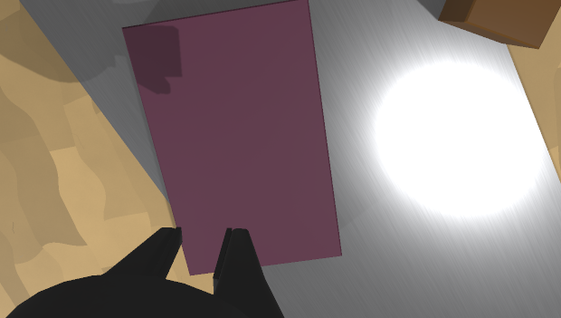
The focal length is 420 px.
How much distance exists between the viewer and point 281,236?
0.872 ft

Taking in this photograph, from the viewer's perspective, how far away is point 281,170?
0.822 ft

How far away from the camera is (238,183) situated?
0.25m

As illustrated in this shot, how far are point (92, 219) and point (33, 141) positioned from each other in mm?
66

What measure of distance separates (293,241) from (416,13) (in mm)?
160

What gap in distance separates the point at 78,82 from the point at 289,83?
0.14m

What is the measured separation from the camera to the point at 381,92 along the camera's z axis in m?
0.27

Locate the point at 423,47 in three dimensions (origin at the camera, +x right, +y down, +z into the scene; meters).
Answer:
(0.089, -0.069, 0.254)

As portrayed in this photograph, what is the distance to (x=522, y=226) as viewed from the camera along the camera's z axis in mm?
294

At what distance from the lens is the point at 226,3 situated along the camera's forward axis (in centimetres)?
24.9

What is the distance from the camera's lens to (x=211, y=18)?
0.730 feet

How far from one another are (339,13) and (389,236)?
158mm

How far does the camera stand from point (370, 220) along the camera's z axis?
29.6cm

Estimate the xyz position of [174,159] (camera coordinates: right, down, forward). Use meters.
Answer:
(-0.063, 0.001, 0.250)
